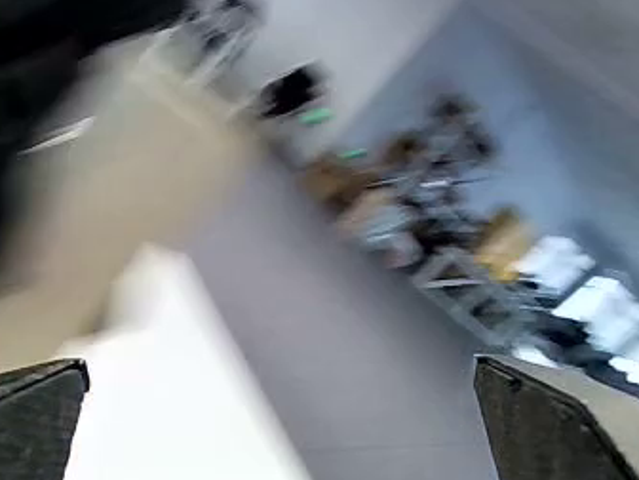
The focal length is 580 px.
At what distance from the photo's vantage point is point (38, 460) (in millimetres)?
77

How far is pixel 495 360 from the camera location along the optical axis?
9.5cm

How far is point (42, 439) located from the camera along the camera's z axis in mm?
79

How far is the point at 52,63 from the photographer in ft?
0.530

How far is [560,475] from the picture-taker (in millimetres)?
72

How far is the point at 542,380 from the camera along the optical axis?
8.0cm

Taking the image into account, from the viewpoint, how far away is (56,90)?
161 millimetres

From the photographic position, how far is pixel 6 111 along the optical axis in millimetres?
154
